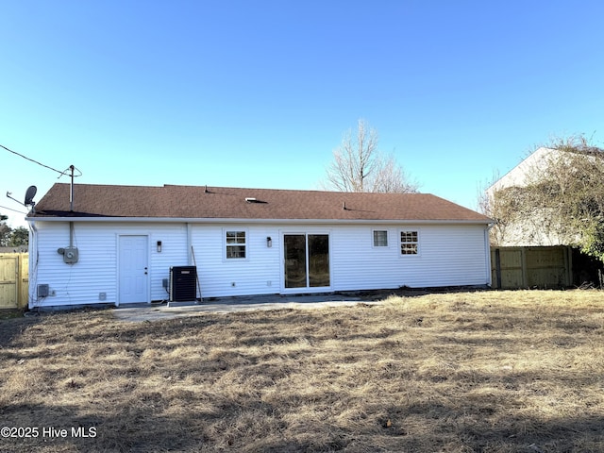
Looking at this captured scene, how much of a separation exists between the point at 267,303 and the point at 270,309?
116 centimetres

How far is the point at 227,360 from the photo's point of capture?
5.26 meters

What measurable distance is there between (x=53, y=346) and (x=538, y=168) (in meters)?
18.4

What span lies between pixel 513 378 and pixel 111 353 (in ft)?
17.8

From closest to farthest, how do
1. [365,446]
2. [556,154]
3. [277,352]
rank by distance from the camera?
[365,446] < [277,352] < [556,154]

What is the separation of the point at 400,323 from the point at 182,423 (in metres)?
5.41

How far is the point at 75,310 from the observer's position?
10.6 metres

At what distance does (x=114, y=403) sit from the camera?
12.5ft

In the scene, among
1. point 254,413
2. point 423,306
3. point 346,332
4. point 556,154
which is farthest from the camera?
point 556,154

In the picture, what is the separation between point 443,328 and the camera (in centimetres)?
719

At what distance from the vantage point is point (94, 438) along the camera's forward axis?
3051mm

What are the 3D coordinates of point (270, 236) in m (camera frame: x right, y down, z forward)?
(-1.07, 0.34, 13.11)

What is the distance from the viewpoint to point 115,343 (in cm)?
647

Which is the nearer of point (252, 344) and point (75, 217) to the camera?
point (252, 344)

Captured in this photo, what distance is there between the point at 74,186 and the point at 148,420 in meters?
12.4

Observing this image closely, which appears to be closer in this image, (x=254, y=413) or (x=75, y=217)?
(x=254, y=413)

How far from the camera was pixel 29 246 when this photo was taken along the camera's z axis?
1115cm

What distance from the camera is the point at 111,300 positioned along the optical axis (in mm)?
11492

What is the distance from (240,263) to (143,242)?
305 centimetres

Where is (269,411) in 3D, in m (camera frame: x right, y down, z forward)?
(-0.30, 1.71, 3.59)

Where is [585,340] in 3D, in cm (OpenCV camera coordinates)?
(456, 183, 621)

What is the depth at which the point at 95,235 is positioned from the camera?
37.8 ft
